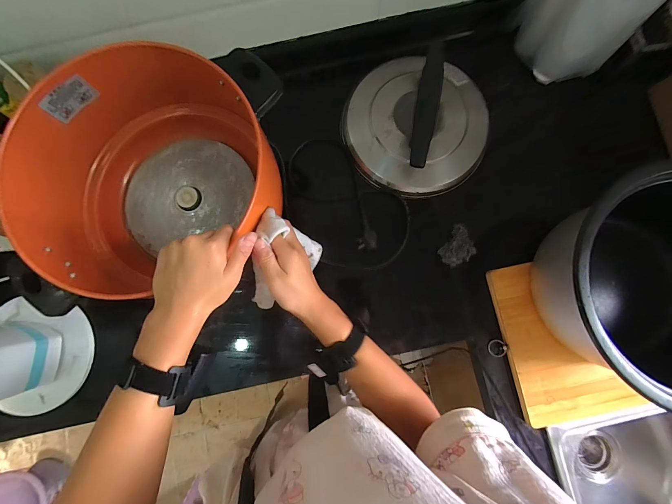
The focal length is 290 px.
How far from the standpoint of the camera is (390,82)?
1.784 feet

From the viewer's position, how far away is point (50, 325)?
0.530 metres

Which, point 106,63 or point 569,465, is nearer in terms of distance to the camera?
point 106,63

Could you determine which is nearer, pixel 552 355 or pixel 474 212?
pixel 552 355

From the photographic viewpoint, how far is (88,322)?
1.796 feet

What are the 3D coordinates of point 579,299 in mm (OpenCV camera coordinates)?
(311, 60, 369)

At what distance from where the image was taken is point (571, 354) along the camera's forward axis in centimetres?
50.6

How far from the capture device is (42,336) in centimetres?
49.2

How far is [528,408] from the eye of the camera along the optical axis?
50.8cm

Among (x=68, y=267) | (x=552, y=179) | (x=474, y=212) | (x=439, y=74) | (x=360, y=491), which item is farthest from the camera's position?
(x=474, y=212)

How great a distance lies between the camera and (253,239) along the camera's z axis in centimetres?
31.5

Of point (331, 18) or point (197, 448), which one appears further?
point (197, 448)

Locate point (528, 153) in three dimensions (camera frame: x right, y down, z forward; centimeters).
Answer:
(51.4, -26.3, 77.4)

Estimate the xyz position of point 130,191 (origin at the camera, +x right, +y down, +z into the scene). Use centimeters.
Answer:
(-35.0, -10.3, 49.1)

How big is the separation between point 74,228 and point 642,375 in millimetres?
807

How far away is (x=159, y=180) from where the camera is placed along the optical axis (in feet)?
1.582

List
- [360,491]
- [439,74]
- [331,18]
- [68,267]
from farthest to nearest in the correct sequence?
[331,18], [439,74], [68,267], [360,491]

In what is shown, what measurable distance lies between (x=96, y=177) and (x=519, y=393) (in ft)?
2.657

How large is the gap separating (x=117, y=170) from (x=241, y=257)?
1.122 ft

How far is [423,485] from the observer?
0.199 m

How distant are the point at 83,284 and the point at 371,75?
0.574 metres

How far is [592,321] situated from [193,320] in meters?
0.474

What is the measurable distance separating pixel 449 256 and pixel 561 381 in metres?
0.295
